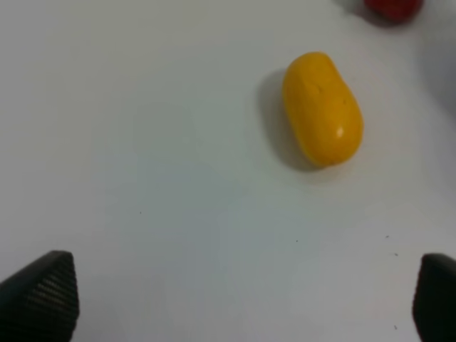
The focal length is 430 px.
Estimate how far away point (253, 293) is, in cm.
33.8
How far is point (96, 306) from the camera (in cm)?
32.8
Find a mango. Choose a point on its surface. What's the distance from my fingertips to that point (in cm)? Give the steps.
Where the fingertips would meet: at (243, 278), depth ~ 12.4 cm
Mango: at (322, 108), depth ~ 35.9 cm
Forward = object depth - fingertip depth = 35.9 - 12.4 = 23.5 cm
Right of the fingertips ~ 7.2 cm
Down from the fingertips ~ -8.4 cm
Total distance = sqrt(forward**2 + right**2 + down**2) = sqrt(23.5**2 + 7.2**2 + (-8.4)**2) = 26.0 cm
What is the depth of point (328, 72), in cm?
37.6
